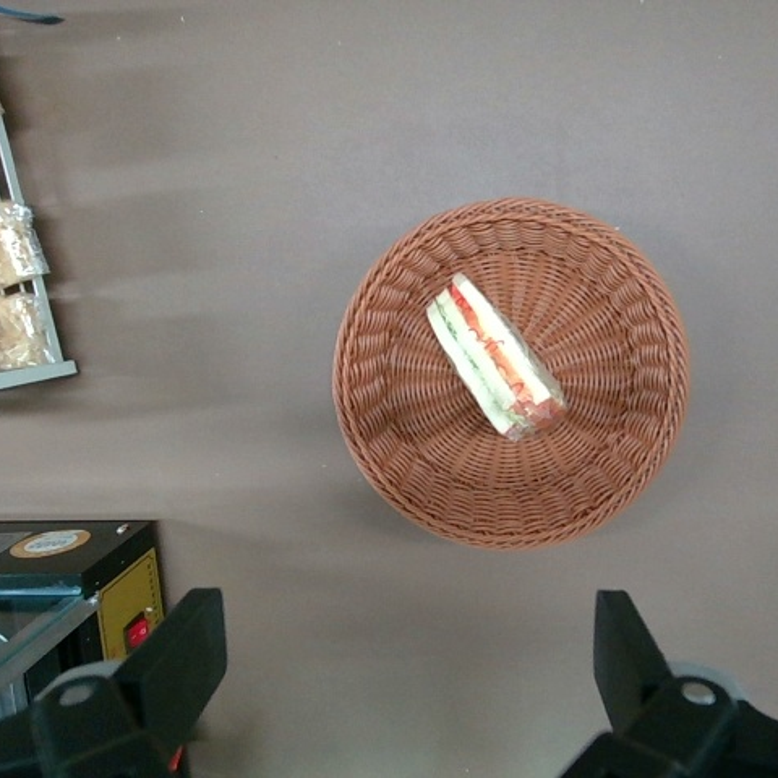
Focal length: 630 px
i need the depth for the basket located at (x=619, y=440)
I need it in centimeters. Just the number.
55.9
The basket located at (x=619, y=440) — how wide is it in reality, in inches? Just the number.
11.5
